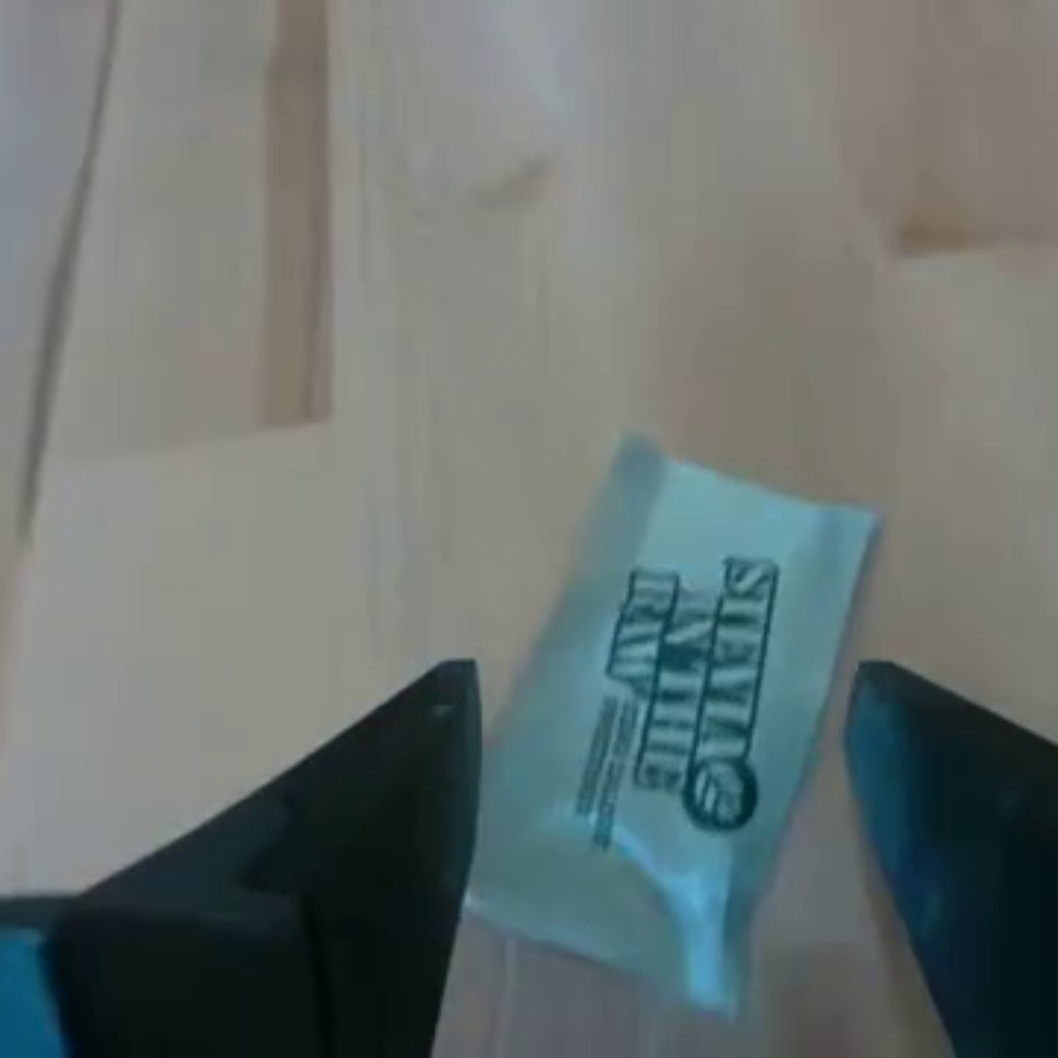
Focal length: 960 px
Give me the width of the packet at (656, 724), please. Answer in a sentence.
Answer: In reality, the packet at (656, 724) is 34 mm wide.
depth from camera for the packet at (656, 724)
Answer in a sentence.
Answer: From where the picture was taken, the packet at (656, 724) is about 109 mm away.
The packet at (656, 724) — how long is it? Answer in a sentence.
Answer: The true length of the packet at (656, 724), not its pixel size, is 60 mm.
